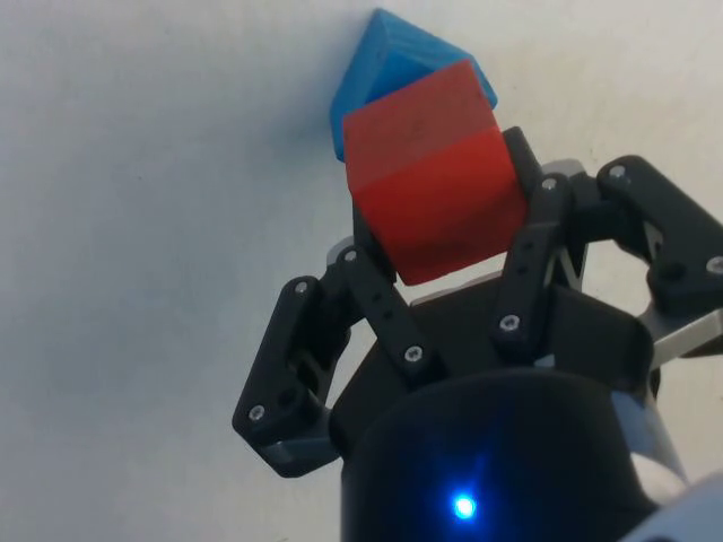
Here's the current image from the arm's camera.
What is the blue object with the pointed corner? It looks like a blue block with a triangular shape.
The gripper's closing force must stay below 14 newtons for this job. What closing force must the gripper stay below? 14 newtons
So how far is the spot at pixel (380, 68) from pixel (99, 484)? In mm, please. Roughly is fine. Just about 356 mm.
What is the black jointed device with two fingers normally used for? It is used to grasp and hold objects so they can be moved.
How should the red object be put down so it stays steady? Slowly, with a flat face down on clear surface.
